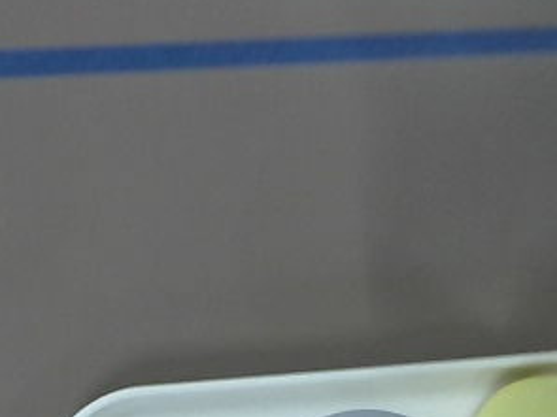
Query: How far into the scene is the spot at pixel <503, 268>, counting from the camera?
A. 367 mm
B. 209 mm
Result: A
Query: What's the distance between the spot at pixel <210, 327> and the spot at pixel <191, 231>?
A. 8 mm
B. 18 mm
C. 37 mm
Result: C
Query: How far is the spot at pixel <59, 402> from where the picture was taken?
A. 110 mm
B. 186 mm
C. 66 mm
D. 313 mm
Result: D
